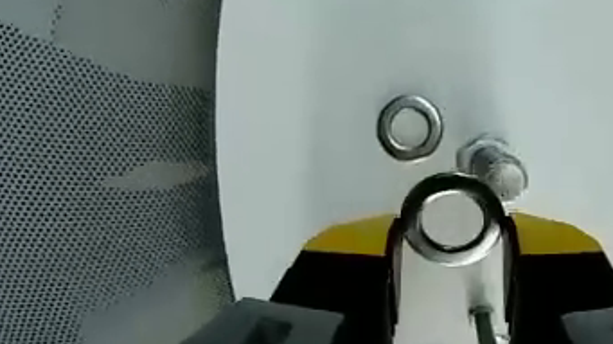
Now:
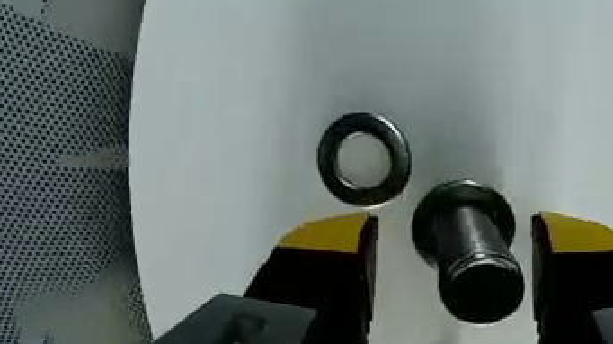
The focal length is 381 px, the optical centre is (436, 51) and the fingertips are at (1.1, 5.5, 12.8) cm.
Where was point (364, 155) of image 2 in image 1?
[410, 124]
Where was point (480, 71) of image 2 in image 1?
[486, 59]
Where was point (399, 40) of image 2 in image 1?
[427, 43]
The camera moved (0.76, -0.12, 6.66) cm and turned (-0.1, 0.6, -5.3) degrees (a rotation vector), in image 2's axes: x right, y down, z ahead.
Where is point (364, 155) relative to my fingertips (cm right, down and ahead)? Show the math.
Same point in image 1: (410, 124)
Lens distortion: small
Without the rotation = (410, 124) rotated by (0.1, -0.6, 5.3) degrees = (399, 120)
Parallax in x = 399 - 364 = 35 px
Pixels from centre = 399 - 436 = -37 px
Depth = (focal length × move right - pixels from centre × move ahead) / parallax = (381 × 0.76 - (-37) × 6.66) / 35 = (289.56 - (-246.42)) / 35 = 535.98 / 35 = 15.3 cm
Right of the camera ≈ -3.0 cm
Down from the camera ≈ 4.3 cm
From the fingertips = (right, down, depth) - fingertips = (-3.0, 4.3, 15.3) - (1.1, 5.5, 12.8) = (-4.1, -1.2, 2.5) cm
Between the fingers? no
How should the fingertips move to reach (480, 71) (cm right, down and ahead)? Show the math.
Same point in image 1: (486, 59)
Lens distortion: small
Without the rotation = (486, 59) rotated by (0.1, -0.6, 5.3) degrees = (481, 63)
Parallax in y = 63 - 71 = -8 px, too small to triangulate
Estimated depth ≈ 15.1 cm
Right of the camera = (x - centre x) × depth / focal length = (480 - 436) × 15.1 / 381 = 1.7 cm
Down from the camera = (y - centre y) × depth / focal length = (71 - 51) × 15.1 / 381 = 0.8 cm
From the fingertips = (right, down, depth) - fingertips = (1.7, 0.8, 15.1) - (1.1, 5.5, 12.8) = (0.6, -4.7, 2.3) cm
Between the fingers? no
